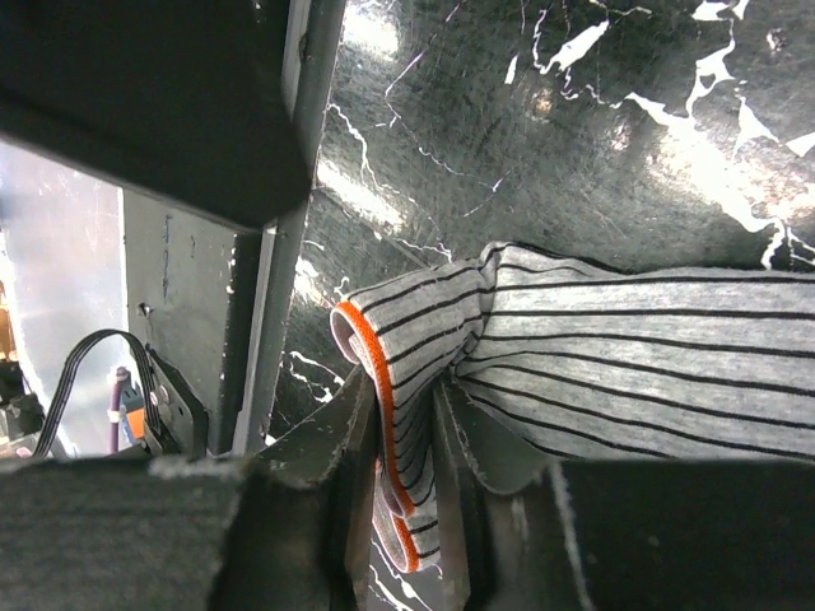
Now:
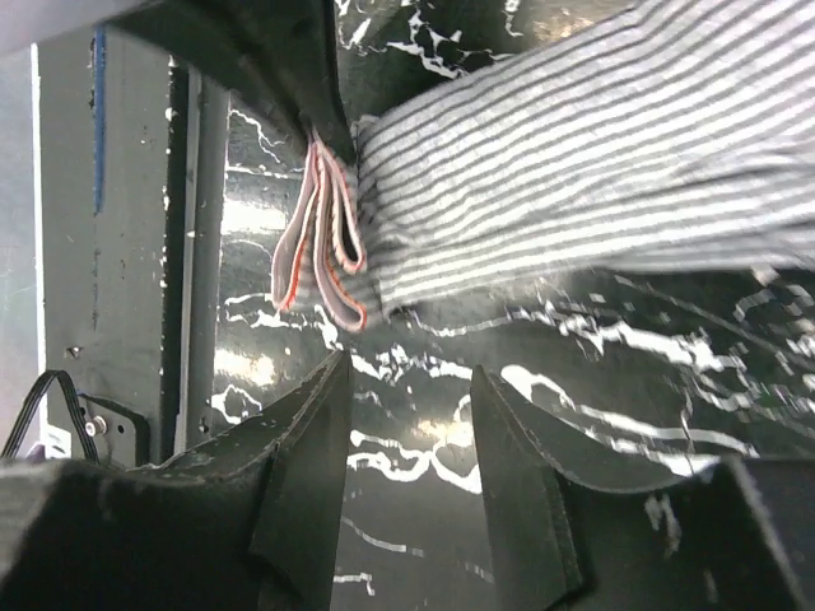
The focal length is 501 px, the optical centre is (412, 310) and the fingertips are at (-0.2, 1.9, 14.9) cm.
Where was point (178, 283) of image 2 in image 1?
[248, 291]
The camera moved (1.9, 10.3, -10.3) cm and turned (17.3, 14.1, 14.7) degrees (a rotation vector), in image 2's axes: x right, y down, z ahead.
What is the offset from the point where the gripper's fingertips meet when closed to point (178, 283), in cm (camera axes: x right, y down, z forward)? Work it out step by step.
In image 1: (248, 291)
Lens distortion: small
Corrected for the turn = (248, 291) rotated by (-17.3, -14.1, -14.7) degrees = (106, 521)
Disparity in y = 521 - 283 = 238 px
Pixels from centre = 521 - 310 = 211 px
Depth = (focal length * move down - pixels from centre * move ahead) / disparity = (501 * 10.3 - 211 * (-10.3)) / 238 = (5160.3 - (-2173.3)) / 238 = 7333.6 / 238 = 30.8 cm
Right of the camera = (x - centre x) * depth / focal length = (178 - 412) * 30.8 / 501 = -14.4 cm
Down from the camera = (y - centre y) * depth / focal length = (283 - 310) * 30.8 / 501 = -1.7 cm
Offset = (right, down, depth) - fingertips = (-14.4, -1.7, 30.8) - (-0.2, 1.9, 14.9) = (-14.2, -3.6, 15.9) cm
Between the fingers? no
